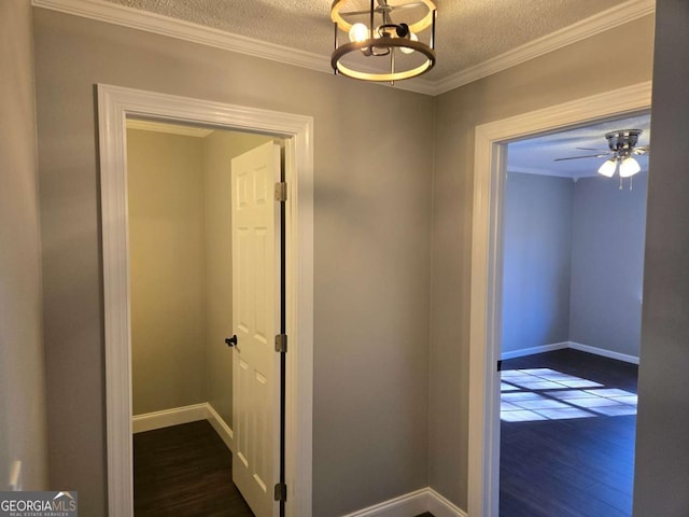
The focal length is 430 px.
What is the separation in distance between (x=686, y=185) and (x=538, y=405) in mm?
4273

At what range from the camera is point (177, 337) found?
370 centimetres

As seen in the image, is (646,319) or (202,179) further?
(202,179)

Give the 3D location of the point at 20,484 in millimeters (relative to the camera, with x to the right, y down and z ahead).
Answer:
(-716, 499, 955)

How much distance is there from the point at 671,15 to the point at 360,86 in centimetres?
173

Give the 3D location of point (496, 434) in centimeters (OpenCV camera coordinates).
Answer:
(82, 95, 232)

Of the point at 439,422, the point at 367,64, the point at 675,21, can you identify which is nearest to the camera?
the point at 675,21

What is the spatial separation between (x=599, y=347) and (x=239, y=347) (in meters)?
5.67

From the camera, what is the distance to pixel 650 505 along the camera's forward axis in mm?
721

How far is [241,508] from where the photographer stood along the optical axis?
8.64 feet

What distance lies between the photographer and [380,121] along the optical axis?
2357 mm

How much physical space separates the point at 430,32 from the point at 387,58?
0.29 m

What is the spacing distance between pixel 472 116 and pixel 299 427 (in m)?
1.86

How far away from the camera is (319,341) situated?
2240 mm

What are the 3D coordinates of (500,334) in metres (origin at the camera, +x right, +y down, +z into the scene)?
(0.82, 0.40, 2.28)

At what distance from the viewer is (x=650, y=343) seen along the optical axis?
729 millimetres

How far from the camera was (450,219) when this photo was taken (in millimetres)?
2449

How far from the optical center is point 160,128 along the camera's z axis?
3525 mm

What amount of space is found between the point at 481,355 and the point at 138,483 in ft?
7.89

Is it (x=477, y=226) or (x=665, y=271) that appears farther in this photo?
(x=477, y=226)

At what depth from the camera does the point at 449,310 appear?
247 cm

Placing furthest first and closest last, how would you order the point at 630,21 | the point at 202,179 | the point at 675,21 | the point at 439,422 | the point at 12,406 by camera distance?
the point at 202,179 > the point at 439,422 > the point at 630,21 > the point at 12,406 > the point at 675,21

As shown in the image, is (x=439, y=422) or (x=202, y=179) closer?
(x=439, y=422)
